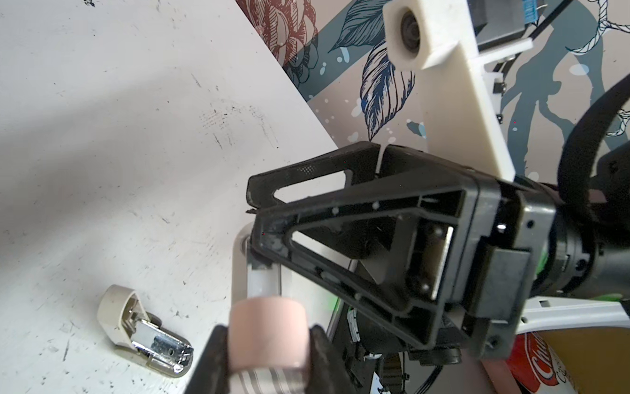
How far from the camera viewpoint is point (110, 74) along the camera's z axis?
29.8 centimetres

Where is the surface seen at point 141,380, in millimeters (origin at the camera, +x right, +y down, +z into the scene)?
(-136, 132, 243)

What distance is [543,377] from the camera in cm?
70.5

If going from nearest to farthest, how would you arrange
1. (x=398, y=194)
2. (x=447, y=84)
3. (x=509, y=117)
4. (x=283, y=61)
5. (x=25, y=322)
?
1. (x=398, y=194)
2. (x=447, y=84)
3. (x=25, y=322)
4. (x=509, y=117)
5. (x=283, y=61)

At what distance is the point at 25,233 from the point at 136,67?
0.668 ft

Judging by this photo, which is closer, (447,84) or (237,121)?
(447,84)

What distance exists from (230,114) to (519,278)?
37.3 cm

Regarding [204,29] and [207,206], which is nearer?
[207,206]

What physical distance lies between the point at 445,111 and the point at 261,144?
0.327 m

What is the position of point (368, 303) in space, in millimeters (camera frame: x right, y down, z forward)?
(20, 39, 138)

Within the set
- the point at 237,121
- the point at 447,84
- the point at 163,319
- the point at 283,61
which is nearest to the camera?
the point at 447,84

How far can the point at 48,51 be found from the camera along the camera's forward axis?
0.835ft

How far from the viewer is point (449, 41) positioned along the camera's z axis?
132 millimetres

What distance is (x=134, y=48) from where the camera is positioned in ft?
1.092

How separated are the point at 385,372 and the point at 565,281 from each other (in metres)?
0.355

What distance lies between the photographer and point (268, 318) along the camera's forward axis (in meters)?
0.081

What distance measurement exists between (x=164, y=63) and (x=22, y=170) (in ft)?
0.672

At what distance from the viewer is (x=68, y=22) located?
0.912ft

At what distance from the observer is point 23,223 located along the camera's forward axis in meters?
0.208

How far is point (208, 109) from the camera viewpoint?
1.292 ft

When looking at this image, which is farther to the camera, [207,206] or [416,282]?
[207,206]

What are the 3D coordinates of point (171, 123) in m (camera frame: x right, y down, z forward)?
(-0.167, -0.079, 0.340)

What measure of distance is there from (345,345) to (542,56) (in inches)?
18.41
